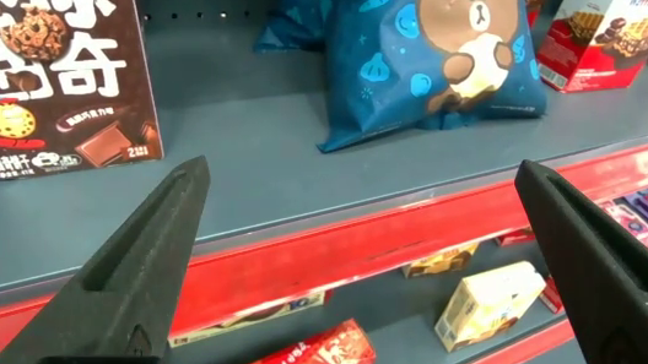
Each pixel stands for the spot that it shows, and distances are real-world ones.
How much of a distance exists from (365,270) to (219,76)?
21.6 cm

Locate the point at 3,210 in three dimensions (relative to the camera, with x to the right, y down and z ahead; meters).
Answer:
(-0.168, 0.015, 0.214)

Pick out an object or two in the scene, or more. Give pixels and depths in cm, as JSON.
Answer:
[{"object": "bear-printed blue bag", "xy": [438, 48], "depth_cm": 25.8}, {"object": "cookie box", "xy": [46, 63], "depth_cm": 19.7}]

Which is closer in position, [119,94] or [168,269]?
[168,269]

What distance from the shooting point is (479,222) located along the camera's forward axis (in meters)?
0.270

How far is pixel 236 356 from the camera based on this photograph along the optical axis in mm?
601

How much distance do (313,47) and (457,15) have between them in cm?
17.7

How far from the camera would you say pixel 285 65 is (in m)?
0.382

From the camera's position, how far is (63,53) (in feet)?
0.649

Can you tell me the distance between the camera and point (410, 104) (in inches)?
10.44

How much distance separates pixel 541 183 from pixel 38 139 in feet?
0.785

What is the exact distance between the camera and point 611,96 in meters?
0.380

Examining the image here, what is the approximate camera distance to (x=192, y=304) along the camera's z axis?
0.207 metres

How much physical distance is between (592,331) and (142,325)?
9.3 cm

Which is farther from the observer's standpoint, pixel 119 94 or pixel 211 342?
pixel 211 342

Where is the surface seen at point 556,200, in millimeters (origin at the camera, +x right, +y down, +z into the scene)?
(59, 5, 98)

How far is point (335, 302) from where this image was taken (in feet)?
2.246

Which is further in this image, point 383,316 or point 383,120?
point 383,316
